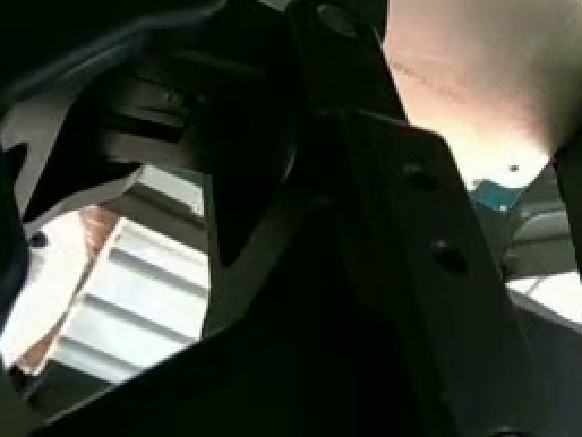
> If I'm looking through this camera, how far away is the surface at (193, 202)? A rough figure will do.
24 cm
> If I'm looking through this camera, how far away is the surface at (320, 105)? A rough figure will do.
9 cm
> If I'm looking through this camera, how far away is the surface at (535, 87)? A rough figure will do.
14 cm
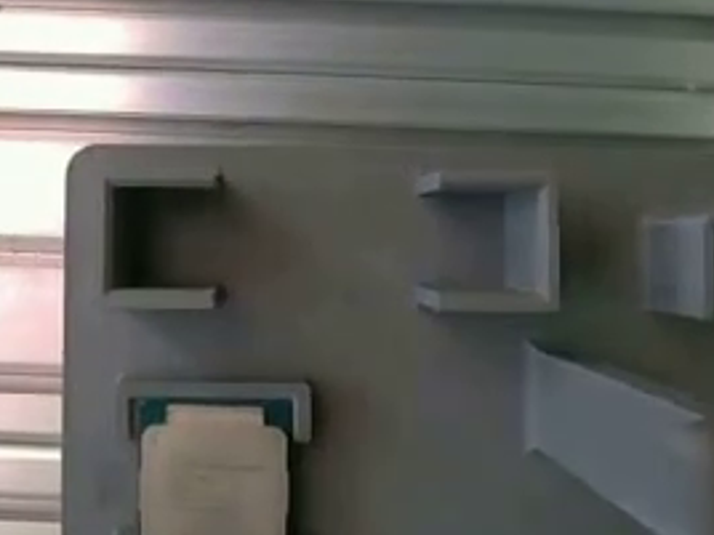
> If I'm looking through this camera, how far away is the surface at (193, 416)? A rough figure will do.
31 cm
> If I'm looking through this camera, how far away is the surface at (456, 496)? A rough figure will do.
33 cm
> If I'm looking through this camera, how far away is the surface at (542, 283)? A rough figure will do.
30 cm
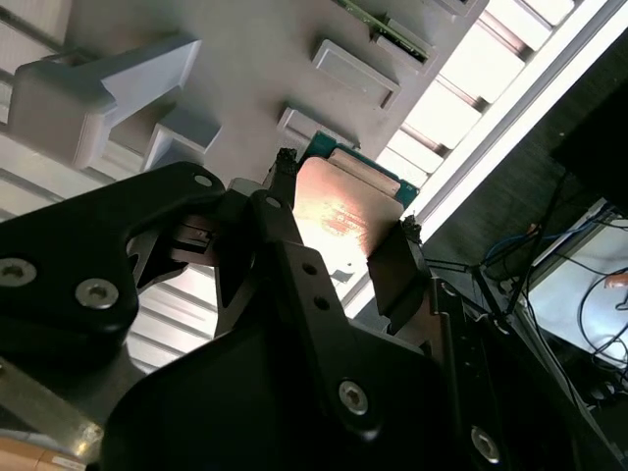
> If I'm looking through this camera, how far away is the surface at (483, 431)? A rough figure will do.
7 cm
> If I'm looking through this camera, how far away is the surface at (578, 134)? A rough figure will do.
110 cm
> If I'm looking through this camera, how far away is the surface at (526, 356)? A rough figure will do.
10 cm
